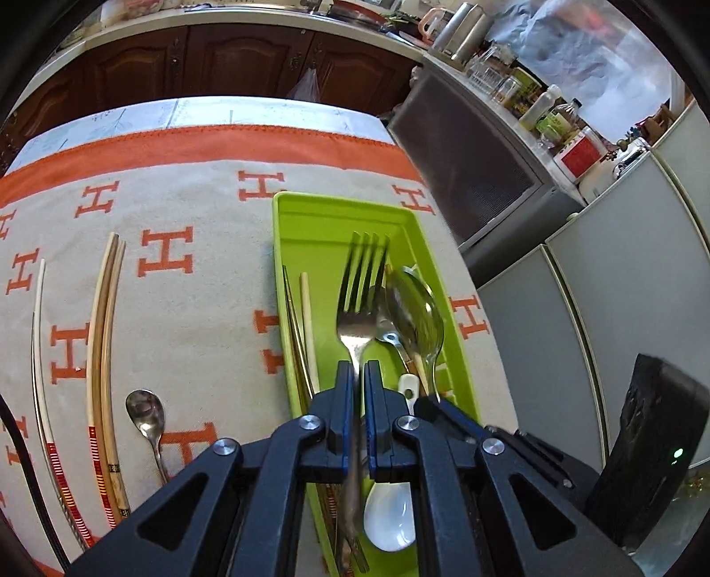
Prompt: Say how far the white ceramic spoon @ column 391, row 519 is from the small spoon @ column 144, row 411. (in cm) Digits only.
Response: 16.6

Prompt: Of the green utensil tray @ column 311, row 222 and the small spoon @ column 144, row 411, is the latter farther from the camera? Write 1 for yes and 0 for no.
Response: 0

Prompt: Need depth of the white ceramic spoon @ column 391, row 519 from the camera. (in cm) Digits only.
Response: 13.3

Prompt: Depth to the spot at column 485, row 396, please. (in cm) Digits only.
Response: 22.1

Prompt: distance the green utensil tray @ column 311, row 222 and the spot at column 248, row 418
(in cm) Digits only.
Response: 14.7

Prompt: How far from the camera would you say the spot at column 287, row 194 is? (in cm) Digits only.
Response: 17.4

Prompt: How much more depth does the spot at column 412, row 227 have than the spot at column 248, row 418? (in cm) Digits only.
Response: 7.0

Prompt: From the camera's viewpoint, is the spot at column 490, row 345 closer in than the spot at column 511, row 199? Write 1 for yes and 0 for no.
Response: 1

